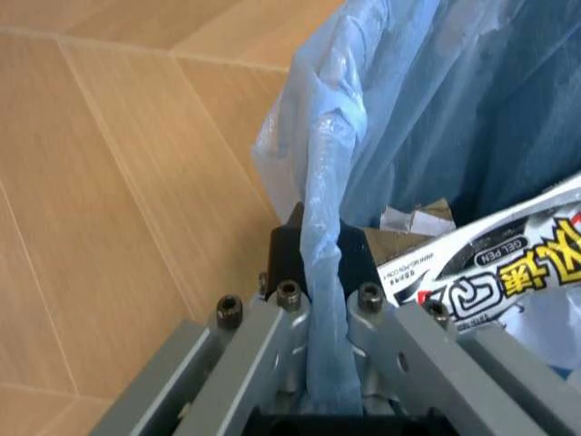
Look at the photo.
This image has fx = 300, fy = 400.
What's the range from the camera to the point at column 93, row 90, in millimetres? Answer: 491
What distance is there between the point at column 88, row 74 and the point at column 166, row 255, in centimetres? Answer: 29.8
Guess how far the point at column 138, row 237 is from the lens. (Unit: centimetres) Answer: 41.5
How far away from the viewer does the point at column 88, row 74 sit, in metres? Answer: 0.501
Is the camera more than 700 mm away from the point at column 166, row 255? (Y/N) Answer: N
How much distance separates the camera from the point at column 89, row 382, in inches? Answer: 14.4
